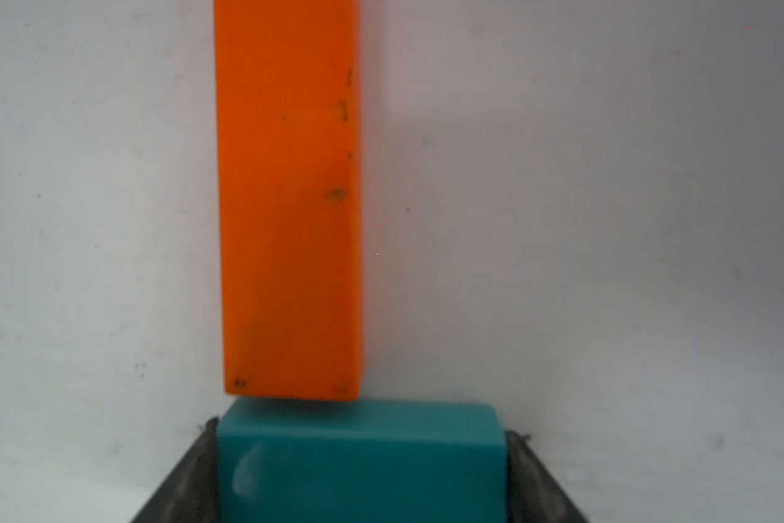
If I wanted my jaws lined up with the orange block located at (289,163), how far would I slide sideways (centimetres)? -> 1.7 centimetres to the left
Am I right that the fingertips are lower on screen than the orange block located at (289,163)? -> yes
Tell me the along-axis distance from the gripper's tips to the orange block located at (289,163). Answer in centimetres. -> 1.5 centimetres
